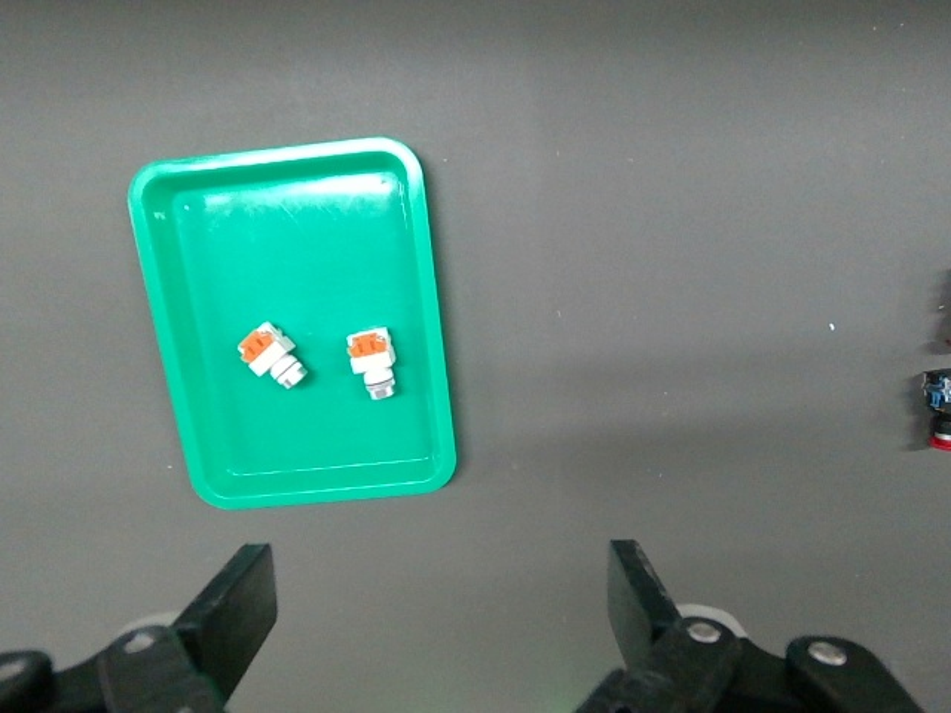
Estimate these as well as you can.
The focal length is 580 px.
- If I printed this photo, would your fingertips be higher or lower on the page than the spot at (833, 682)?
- higher
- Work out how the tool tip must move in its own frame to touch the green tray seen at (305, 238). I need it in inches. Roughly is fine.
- left by 6in, up by 6in and forward by 15in
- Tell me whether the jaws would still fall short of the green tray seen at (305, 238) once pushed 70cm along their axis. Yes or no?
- no
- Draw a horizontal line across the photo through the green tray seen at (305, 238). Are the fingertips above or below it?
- below
